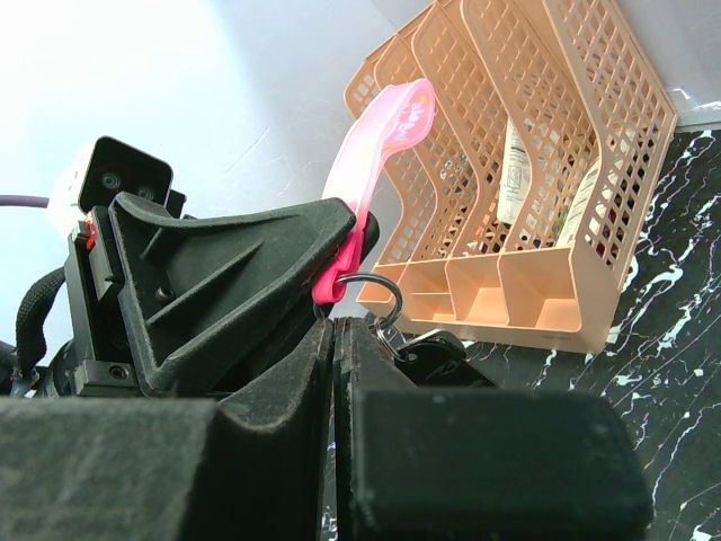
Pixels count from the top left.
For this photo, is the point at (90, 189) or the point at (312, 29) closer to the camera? The point at (90, 189)
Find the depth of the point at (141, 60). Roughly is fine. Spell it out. Sixty-one centimetres
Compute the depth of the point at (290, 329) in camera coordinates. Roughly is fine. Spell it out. Fifteen centimetres
